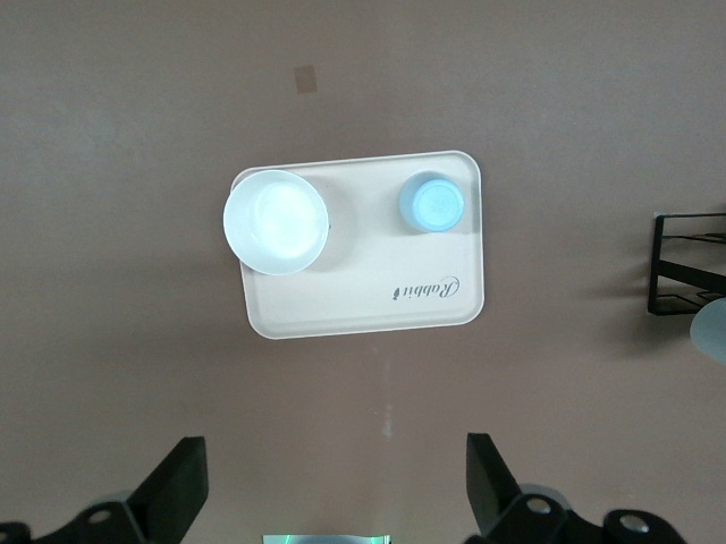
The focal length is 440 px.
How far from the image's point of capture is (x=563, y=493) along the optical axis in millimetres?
640

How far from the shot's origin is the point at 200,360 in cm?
59.4

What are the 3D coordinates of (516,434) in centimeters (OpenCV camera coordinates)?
(21.2, 22.3, 61.9)

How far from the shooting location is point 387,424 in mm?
615

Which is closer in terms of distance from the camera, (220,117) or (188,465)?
(188,465)

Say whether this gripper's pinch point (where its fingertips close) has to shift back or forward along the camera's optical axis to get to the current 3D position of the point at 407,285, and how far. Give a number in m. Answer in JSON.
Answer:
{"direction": "forward", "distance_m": 0.407}

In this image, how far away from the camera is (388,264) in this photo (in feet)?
1.855

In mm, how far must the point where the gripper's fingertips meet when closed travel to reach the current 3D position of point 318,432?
483

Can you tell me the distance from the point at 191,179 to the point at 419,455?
48.3 centimetres

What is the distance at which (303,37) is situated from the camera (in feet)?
1.664

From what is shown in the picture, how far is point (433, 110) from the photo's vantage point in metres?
0.526

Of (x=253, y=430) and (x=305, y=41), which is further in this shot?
(x=253, y=430)

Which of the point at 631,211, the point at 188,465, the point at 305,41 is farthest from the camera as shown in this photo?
the point at 631,211

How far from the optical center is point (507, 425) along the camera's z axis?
24.26 inches

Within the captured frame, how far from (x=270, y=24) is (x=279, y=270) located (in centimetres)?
28.5

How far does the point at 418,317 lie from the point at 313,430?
218 mm

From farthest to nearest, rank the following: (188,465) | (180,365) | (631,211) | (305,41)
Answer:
(180,365)
(631,211)
(305,41)
(188,465)

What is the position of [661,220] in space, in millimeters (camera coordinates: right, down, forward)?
(375, -72, 553)

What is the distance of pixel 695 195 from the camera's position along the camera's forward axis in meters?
0.548

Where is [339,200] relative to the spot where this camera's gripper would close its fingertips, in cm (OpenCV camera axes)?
(-2.3, -15.8, 38.3)

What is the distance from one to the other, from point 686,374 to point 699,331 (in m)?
0.143

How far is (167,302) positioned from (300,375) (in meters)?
0.201

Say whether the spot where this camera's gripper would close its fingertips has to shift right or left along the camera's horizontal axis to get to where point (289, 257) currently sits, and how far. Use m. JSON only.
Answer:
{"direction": "left", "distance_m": 0.083}

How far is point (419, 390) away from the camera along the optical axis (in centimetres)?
60.4

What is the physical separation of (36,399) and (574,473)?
2.525 ft

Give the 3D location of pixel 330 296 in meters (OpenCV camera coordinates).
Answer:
(-0.047, 0.025, 0.574)
